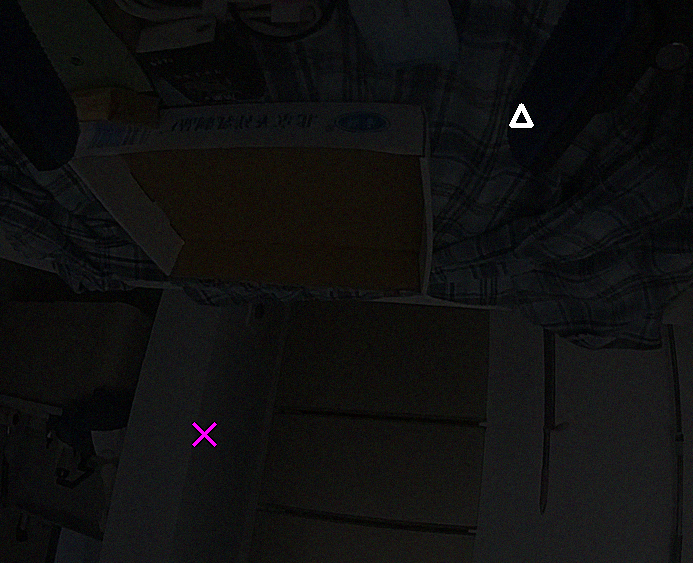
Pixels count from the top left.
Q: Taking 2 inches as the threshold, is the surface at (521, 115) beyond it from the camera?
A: yes
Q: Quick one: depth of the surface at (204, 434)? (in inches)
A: The surface at (204, 434) has a depth from the camera of 55.9 inches.
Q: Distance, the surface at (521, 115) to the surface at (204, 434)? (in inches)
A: Taking depth into account, the surface at (521, 115) and the surface at (204, 434) are 57.9 inches apart.
